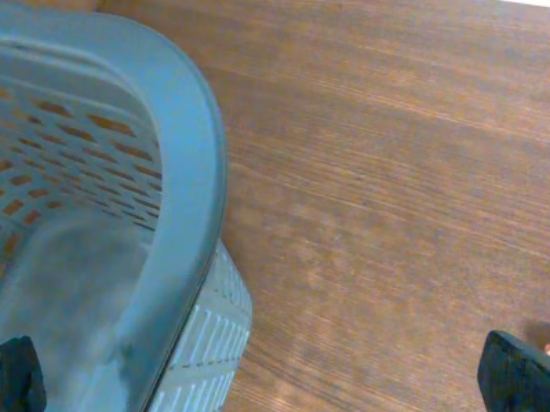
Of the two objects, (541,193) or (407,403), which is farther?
(541,193)

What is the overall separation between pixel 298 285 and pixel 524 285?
18.1 centimetres

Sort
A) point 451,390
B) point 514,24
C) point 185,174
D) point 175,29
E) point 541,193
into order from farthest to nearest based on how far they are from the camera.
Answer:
point 175,29 → point 514,24 → point 541,193 → point 451,390 → point 185,174

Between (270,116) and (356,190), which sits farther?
(270,116)

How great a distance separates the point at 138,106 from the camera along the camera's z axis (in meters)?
0.147

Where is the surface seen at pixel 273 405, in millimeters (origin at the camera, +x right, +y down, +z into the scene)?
(-1, 161, 362)

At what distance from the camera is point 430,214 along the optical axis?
0.391m

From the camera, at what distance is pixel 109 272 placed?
0.407m

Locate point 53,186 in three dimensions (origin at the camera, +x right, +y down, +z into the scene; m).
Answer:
(-0.190, -0.017, 0.378)

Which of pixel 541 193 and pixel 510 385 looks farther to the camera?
pixel 541 193

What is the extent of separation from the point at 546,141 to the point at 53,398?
0.482m

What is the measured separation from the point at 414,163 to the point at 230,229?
179 millimetres

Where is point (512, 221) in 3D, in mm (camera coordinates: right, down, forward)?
(198, 13, 377)

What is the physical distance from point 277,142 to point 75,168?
0.207 m

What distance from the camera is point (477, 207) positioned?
386mm

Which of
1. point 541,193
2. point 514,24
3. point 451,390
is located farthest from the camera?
point 514,24

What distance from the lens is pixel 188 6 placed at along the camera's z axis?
0.529 metres

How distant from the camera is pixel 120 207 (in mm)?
353

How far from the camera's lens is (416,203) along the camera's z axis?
0.397 meters

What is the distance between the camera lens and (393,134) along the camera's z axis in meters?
0.423

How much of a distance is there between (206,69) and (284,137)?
0.129 meters

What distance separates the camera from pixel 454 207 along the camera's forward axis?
39.0 centimetres

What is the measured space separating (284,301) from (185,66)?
28.0 cm
